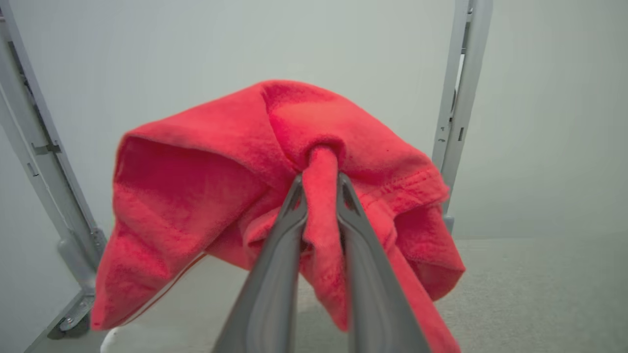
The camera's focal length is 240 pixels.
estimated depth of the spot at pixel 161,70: 53.8 cm.
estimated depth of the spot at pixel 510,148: 59.6 cm.
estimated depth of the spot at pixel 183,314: 32.0 cm.
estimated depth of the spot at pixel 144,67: 53.5 cm.
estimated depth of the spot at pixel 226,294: 34.2 cm.
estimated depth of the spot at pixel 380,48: 51.5 cm.
